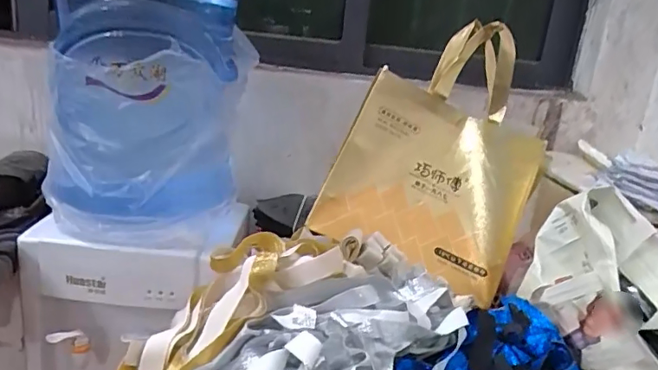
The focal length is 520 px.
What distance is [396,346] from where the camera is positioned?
1.825 feet

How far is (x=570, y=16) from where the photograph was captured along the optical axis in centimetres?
115.7

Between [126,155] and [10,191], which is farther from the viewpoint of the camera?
[10,191]

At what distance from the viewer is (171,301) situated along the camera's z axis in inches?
28.02

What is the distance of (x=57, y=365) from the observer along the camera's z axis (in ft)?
2.462

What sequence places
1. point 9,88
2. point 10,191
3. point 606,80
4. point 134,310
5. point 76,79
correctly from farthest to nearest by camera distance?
point 606,80
point 9,88
point 10,191
point 134,310
point 76,79

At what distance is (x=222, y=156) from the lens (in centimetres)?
75.0

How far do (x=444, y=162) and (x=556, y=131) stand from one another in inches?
14.34

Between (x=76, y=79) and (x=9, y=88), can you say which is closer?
(x=76, y=79)

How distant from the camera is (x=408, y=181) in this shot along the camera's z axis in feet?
2.864

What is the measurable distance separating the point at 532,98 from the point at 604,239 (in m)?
0.492

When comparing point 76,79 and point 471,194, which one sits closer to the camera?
point 76,79

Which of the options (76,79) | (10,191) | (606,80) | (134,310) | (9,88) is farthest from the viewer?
(606,80)

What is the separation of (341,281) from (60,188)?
0.419 metres

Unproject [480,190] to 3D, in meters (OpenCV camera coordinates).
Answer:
(0.254, 0.009, 0.875)

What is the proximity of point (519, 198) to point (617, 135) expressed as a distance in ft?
1.570

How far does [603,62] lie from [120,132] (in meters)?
0.965

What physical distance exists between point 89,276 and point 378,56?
74.6cm

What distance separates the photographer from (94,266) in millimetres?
702

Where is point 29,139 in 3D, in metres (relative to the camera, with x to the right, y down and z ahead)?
(-0.574, -0.087, 0.997)

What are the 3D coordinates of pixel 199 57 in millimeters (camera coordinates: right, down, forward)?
(-167, -165, 670)

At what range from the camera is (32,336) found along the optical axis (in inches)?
29.28

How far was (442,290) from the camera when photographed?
0.608m
